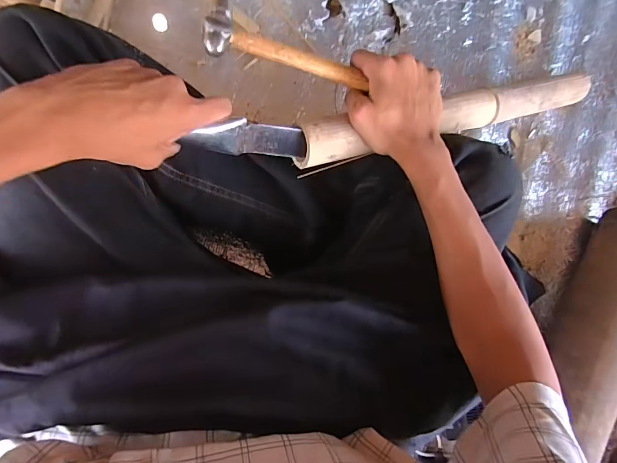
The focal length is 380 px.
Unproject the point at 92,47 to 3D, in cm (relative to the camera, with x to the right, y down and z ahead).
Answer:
(-21.6, -18.4, 38.3)

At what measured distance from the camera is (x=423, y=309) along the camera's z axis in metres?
0.433

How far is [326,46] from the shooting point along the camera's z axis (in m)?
0.626

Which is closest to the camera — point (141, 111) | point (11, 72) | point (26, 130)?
point (26, 130)

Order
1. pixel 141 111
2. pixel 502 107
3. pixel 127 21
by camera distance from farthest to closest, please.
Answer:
pixel 127 21, pixel 502 107, pixel 141 111

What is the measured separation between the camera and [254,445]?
0.315 m

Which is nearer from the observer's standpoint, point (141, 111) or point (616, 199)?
point (141, 111)

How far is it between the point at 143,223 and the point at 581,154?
0.680m

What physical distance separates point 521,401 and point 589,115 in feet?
1.787

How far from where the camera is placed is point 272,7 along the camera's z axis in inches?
24.63

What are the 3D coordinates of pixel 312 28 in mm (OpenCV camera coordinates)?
(7, -331, 625)

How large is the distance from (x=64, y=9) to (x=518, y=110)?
643 mm

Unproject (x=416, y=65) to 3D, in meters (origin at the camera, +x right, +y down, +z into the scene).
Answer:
(0.115, -0.176, 0.406)

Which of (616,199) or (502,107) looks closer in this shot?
(502,107)

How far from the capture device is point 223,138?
0.379 m

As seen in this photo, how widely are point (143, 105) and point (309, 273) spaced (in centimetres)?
27.9

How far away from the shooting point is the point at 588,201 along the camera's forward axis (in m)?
0.625

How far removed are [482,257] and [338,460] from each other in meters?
0.230

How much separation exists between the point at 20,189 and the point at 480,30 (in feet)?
2.293

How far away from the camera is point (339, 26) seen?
636 millimetres

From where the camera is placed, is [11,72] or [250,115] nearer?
[11,72]

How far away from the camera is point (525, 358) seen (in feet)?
1.170

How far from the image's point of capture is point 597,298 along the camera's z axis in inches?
20.64
